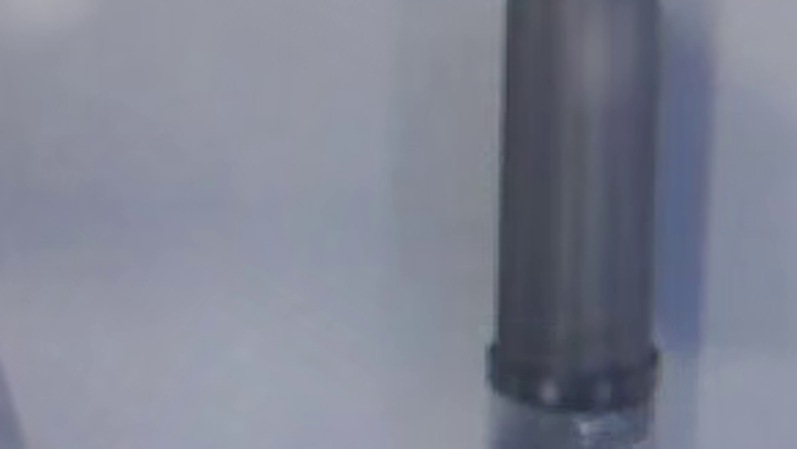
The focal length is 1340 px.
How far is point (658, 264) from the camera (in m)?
0.116
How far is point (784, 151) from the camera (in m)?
0.112
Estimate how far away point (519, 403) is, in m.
0.108
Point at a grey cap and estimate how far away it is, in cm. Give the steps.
Location: (576, 349)
Edge pixels: (501, 189), (652, 190)
Apparent size = sqrt((652 - 501)^2 + (190 - 189)^2) = 151 px
Actual size ≈ 1.2 cm
Depth = focal length * actual size / apparent size = 1340 * 1.2 / 151 = 10.6 cm
